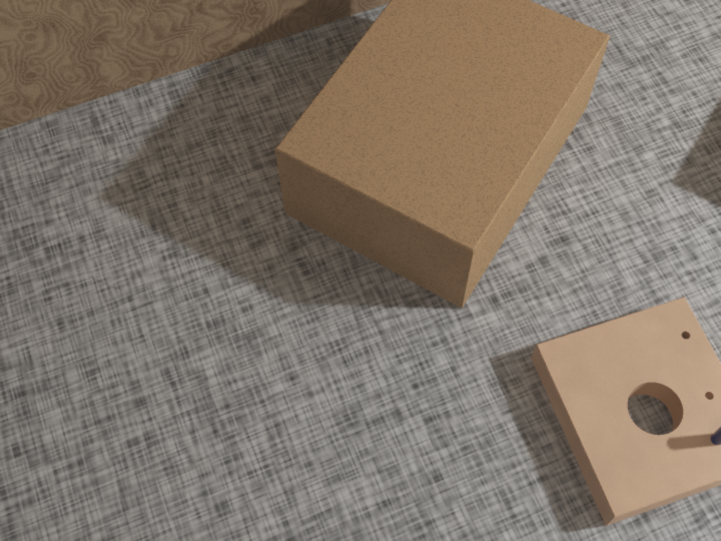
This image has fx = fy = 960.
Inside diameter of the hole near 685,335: 0.005 m
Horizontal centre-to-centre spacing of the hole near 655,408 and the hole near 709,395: 0.029 m
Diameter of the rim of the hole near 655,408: 0.028 m
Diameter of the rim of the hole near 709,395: 0.004 m
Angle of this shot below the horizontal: 63°
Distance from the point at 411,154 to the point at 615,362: 0.150 m
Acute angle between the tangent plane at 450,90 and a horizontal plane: 0°
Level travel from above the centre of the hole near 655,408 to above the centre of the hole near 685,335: 0.045 m
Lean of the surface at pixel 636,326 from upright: 90°
